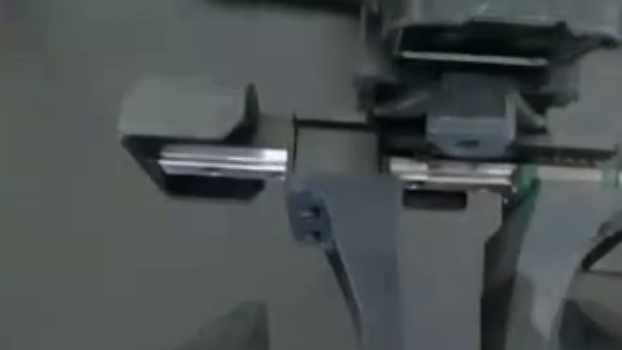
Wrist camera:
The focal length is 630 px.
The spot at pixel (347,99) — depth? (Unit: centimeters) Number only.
51.1
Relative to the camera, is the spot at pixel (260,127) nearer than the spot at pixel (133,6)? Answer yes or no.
yes
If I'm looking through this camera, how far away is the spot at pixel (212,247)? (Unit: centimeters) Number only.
44.4
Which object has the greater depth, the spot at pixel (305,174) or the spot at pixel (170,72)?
spot at pixel (170,72)
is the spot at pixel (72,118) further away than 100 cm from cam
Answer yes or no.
no
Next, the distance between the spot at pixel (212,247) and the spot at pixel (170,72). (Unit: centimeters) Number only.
16.0
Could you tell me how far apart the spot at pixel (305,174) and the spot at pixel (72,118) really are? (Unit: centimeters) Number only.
38.0
